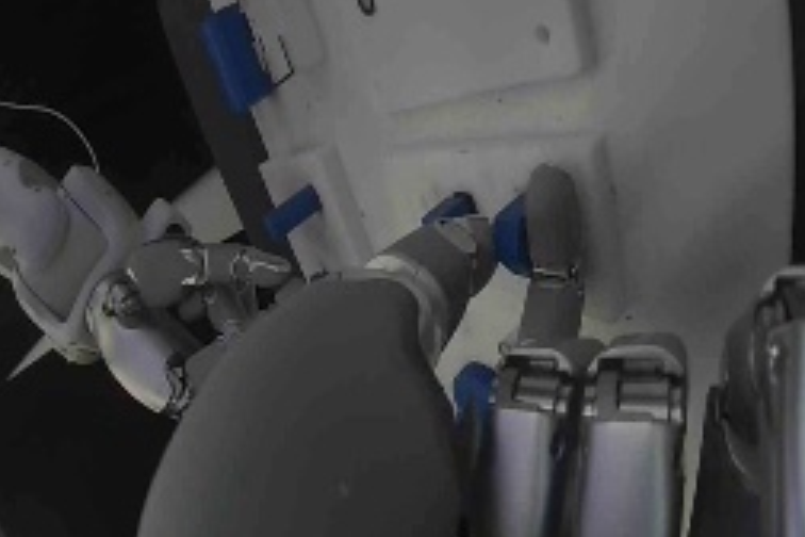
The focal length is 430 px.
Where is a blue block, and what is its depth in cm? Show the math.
Location: (228, 39)
Opposite edges: (217, 15), (254, 104)
Apparent span = √((254 - 217)² + (104 - 15)²) = 96 px
Real span ≈ 5.9 cm
Depth = focal length · real span / apparent span = 430 · 5.9 / 96 = 26.4 cm
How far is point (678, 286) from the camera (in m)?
0.120
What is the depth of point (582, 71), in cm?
10.5
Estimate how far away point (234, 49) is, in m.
0.256
